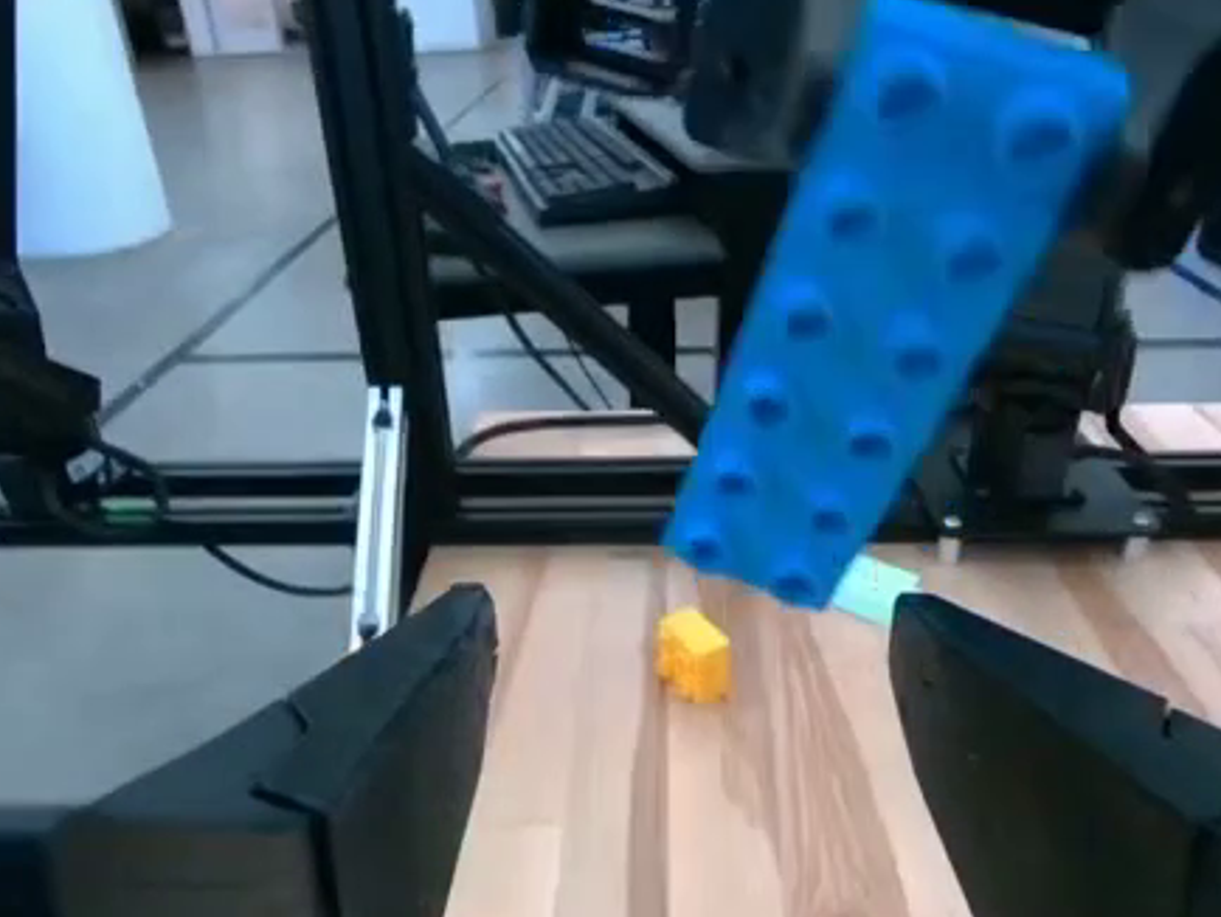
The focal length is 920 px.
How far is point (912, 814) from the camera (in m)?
0.380
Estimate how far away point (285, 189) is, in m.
4.680
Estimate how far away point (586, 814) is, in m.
0.385
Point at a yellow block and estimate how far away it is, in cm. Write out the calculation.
Position in the image: (693, 645)
Edge pixels: (693, 608), (693, 701)
Size in the image = 701 − 608 = 93 px
Real size ≈ 4.4 cm
Depth = focal length × real size ÷ size in the image = 920 × 4.4 ÷ 93 = 43.5 cm
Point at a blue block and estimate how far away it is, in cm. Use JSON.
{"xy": [974, 119], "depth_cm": 10.3}
